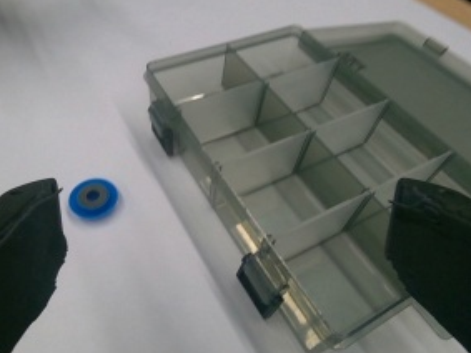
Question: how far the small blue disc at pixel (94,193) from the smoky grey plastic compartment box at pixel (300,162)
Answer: 13.0 cm

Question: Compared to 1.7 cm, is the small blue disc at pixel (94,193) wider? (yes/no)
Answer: yes

